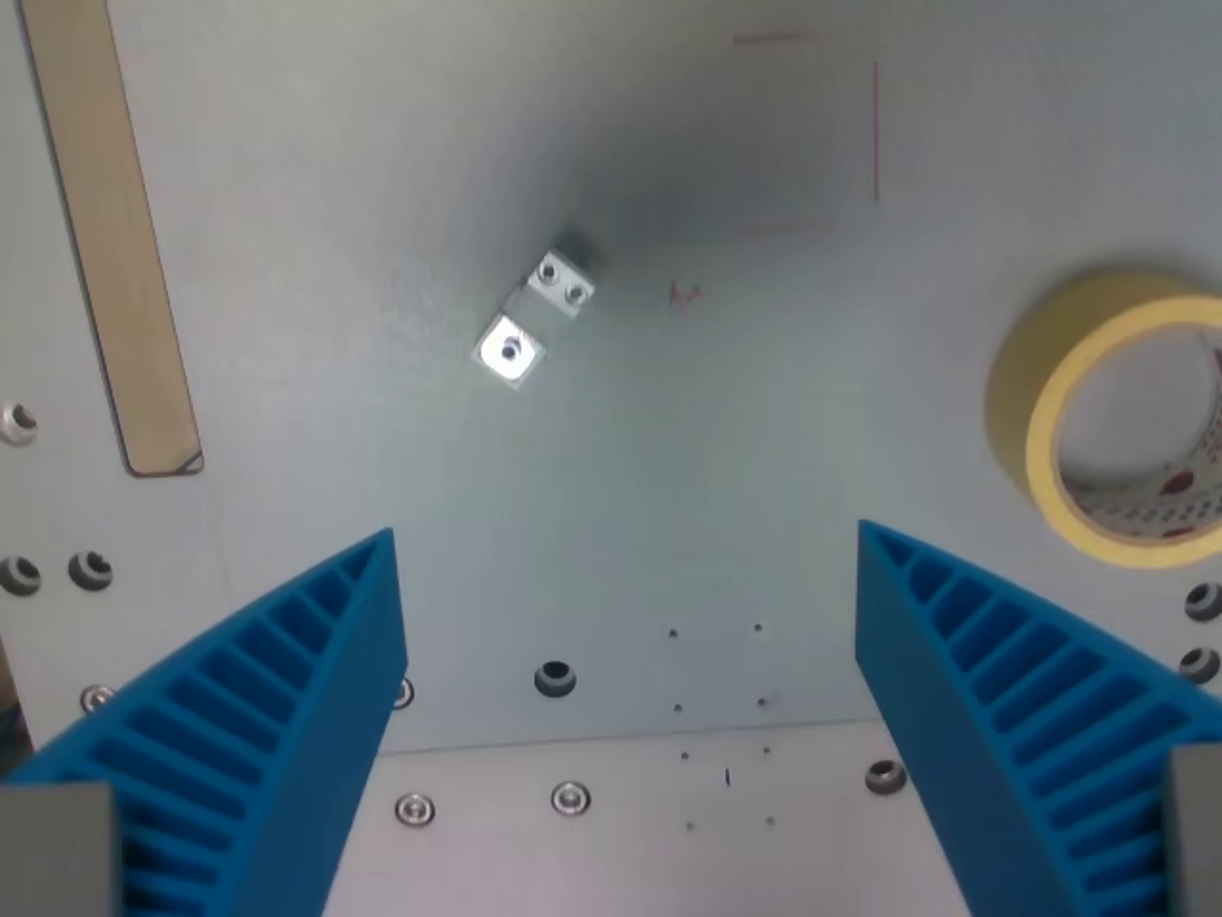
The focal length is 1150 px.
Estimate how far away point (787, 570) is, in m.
0.49
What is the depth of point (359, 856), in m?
0.54
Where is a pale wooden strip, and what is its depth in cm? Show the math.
Location: (119, 228)
Endpoints: (72, 244), (153, 227)
Size in the image = √((153 - 72)² + (244 - 227)²) = 83 px
True size ≈ 3.2 cm
Depth = focal length · true size / size in the image = 1150 · 3.2 / 83 = 44.3 cm
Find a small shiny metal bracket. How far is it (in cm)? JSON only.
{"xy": [531, 319], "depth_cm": 42.7}
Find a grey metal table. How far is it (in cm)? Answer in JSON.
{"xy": [764, 419], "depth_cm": 46.5}
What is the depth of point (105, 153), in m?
0.42
